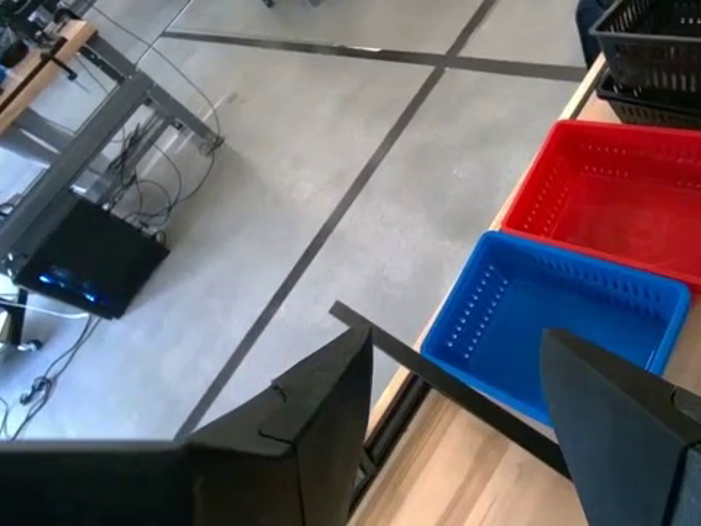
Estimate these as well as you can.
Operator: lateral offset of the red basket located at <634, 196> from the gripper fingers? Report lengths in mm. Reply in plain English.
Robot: The off-center distance of the red basket located at <634, 196> from the gripper centerline is 170mm to the right.
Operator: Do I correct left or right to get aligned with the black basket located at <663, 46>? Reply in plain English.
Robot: Compared with the jaws, the black basket located at <663, 46> is off to the right.
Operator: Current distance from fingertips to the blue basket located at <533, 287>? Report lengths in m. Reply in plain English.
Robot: The straight-line distance between the gripper tips and the blue basket located at <533, 287> is 0.301m.
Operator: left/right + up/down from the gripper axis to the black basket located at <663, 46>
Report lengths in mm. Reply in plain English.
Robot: Aligning the claw with the black basket located at <663, 46> in the end effector's frame takes 183mm to the right and 94mm up.
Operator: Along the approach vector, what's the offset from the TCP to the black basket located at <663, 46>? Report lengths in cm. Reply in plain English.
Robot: The remaining forward travel before the fingers are even with the black basket located at <663, 46> is 32.1cm.
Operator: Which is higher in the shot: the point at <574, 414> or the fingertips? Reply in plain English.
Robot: The fingertips are higher in the shot.
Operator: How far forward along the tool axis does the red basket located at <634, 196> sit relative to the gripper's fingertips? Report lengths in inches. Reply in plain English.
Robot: Only counting the approach direction, the red basket located at <634, 196> is forward of the fingertip plane by 11.9in.
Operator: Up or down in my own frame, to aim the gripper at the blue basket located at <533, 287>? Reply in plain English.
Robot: For pointing at the blue basket located at <533, 287>, the required vertical shift in the end effector's frame is down.
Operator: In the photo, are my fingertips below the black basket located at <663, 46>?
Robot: Yes.
